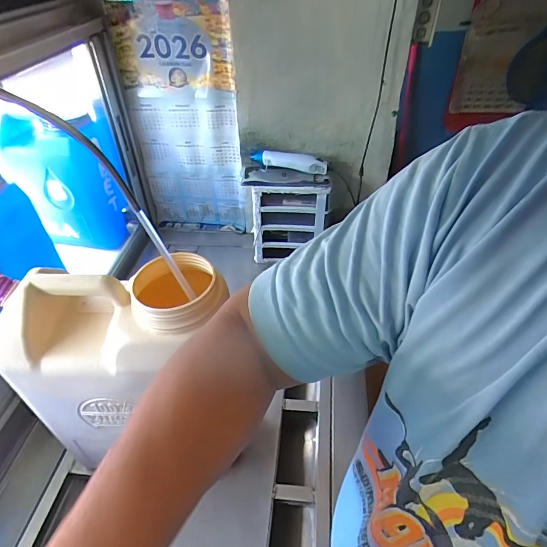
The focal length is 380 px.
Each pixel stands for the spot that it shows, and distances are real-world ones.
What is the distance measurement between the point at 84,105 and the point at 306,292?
3.665ft

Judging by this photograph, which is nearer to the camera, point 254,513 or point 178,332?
point 178,332

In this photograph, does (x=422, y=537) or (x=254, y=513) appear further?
(x=254, y=513)

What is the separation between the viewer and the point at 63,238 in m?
1.312

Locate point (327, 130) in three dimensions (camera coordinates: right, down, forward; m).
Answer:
(0.160, -0.427, 1.140)

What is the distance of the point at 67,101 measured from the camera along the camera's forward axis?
3.622 feet

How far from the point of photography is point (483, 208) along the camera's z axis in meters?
0.199

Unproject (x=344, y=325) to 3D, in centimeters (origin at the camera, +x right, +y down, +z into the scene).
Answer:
(4.8, 3.5, 25.6)

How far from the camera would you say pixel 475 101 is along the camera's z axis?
2.180 m

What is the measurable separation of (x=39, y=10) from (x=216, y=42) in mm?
464

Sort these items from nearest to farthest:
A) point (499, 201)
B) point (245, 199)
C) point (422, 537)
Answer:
point (499, 201)
point (422, 537)
point (245, 199)

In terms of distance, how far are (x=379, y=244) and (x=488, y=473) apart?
0.141 m

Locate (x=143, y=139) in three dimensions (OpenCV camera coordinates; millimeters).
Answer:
(-410, -425, 1210)

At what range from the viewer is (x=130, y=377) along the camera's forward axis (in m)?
0.494

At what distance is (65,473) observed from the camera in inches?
28.84

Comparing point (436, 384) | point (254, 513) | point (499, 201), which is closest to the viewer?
point (499, 201)

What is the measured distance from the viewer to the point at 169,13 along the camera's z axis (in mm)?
966

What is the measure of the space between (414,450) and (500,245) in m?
0.144

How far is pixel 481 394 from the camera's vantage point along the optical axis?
19.9cm

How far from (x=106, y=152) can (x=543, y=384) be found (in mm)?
1358

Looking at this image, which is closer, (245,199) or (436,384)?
(436,384)

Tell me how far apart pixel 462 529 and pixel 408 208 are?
195mm

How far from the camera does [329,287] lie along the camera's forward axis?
0.265 metres
